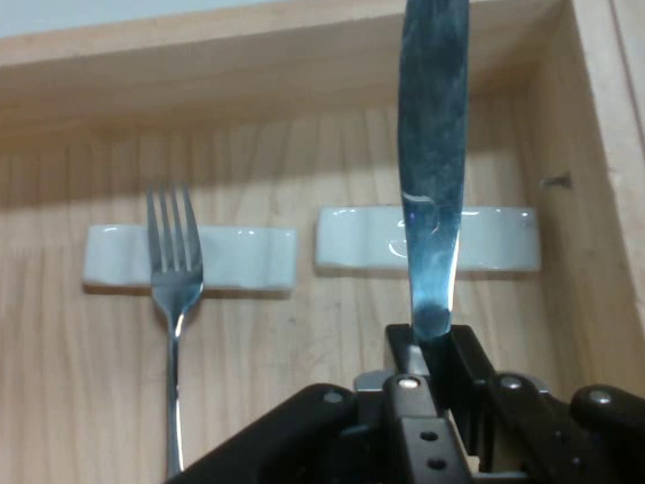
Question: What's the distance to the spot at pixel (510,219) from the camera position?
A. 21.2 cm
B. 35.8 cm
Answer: B

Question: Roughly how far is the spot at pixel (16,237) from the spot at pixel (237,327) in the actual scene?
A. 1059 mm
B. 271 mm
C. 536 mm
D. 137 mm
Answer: D

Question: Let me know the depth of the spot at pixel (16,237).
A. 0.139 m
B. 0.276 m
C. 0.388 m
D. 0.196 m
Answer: C

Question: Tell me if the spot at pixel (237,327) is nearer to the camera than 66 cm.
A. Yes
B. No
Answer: A

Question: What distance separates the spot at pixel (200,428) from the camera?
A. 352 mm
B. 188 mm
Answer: A

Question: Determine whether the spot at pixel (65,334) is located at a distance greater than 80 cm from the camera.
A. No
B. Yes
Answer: A

